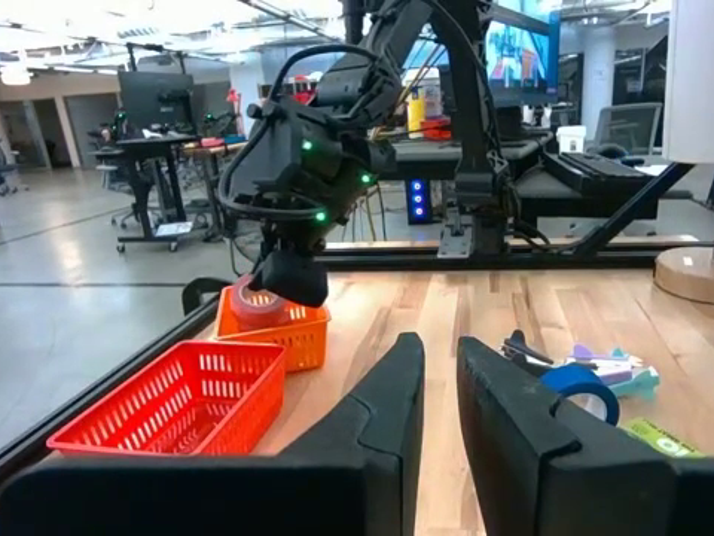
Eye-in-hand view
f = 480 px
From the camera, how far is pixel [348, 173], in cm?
45.2 cm
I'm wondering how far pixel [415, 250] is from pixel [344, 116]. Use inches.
18.5 in
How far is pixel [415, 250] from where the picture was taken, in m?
0.894 m
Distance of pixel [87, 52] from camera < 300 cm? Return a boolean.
False
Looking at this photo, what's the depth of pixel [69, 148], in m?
5.341 m
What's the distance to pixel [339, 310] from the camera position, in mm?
714 mm
